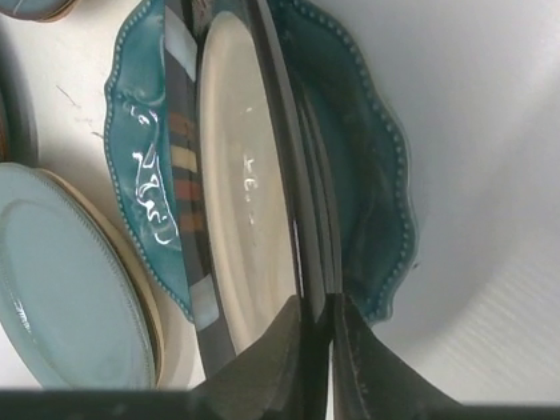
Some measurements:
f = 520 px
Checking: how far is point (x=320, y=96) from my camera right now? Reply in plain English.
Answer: 224 millimeters.
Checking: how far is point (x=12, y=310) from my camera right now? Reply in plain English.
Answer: 463 millimeters.
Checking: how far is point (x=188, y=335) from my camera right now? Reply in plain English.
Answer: 363 millimeters.
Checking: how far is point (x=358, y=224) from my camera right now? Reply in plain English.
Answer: 226 millimeters.
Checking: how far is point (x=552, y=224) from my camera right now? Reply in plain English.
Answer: 190 millimeters.
